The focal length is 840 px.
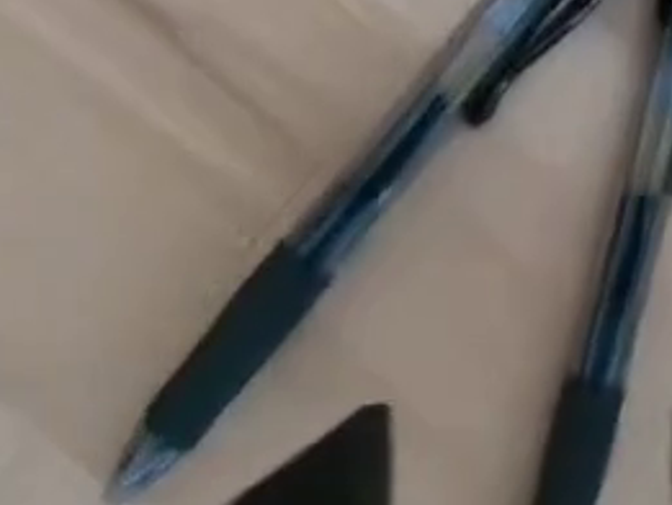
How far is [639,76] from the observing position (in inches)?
5.22

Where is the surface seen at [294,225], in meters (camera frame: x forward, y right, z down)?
(0.137, -0.006, -0.004)

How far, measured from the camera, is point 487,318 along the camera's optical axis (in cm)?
14.0

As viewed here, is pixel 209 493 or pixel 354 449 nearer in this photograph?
pixel 354 449

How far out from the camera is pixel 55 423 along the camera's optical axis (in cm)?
14.4

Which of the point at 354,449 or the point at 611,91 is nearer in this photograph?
the point at 354,449

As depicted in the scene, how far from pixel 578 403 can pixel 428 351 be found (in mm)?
27

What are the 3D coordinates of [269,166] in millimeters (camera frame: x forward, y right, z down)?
(137, -10, -14)

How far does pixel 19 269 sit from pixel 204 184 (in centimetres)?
3.2

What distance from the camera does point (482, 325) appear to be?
0.14 m

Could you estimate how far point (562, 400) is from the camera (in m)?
0.14

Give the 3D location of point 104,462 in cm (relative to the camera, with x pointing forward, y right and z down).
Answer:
(14.5, -3.9, 3.6)

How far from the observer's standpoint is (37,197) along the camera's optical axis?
0.14m

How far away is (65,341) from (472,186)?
0.233 feet

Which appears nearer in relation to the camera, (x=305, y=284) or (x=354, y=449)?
(x=354, y=449)

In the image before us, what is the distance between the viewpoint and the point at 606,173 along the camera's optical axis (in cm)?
13.5

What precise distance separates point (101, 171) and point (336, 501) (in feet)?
0.26

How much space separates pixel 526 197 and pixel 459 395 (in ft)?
0.12

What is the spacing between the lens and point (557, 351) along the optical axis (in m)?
0.14

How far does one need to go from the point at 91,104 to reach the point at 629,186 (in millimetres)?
86

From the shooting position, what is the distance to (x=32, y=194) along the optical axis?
138mm
